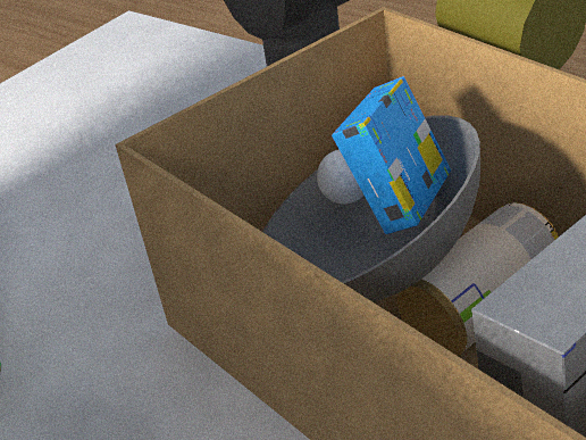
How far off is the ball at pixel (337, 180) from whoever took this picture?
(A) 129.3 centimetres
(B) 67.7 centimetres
(B) 67.7 centimetres
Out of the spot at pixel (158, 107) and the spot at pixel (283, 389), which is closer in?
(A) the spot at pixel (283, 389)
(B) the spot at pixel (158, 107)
(A) the spot at pixel (283, 389)
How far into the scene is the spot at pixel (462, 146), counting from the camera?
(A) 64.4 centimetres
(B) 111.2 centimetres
(A) 64.4 centimetres
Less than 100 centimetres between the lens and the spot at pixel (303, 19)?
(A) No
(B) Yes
(B) Yes
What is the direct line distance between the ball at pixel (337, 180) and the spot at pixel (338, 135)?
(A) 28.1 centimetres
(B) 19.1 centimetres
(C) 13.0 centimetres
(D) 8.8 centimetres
(D) 8.8 centimetres
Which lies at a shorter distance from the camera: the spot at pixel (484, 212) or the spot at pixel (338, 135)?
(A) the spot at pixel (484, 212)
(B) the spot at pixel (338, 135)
(B) the spot at pixel (338, 135)
